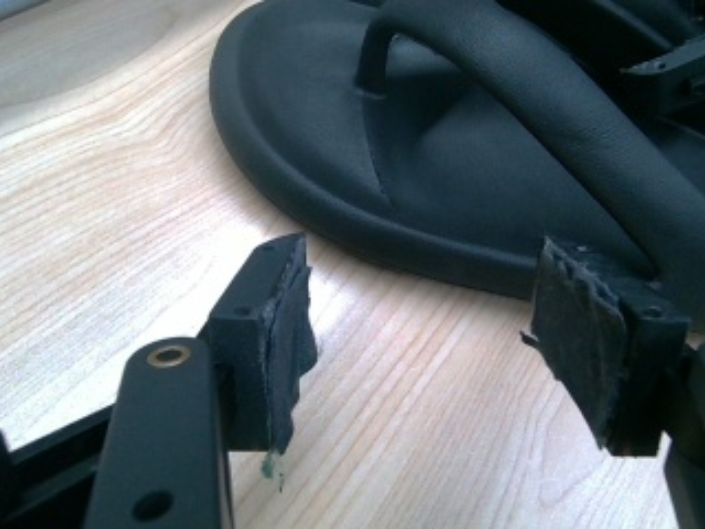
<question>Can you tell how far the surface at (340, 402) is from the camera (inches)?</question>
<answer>It's roughly 5.7 inches from the lens.</answer>
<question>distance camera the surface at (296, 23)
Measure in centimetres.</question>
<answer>It's 18.4 centimetres away.</answer>
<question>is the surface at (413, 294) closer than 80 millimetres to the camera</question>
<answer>nope</answer>
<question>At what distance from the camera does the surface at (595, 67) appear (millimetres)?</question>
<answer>Estimated at 204 millimetres.</answer>
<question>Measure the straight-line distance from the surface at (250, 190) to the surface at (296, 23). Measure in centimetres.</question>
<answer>About 6.9 centimetres.</answer>
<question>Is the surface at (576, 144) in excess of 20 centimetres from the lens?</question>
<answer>nope</answer>
